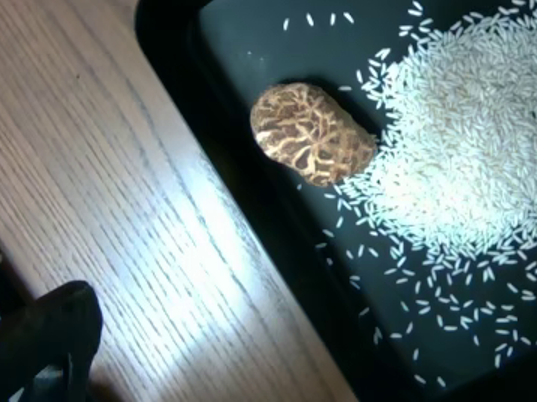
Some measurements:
approach-axis distance from the jaw tips to the shallow black tray located at (221, 50): 18.2 cm
the shallow black tray located at (221, 50) horizontal offset from tool tip: left by 5.7 cm
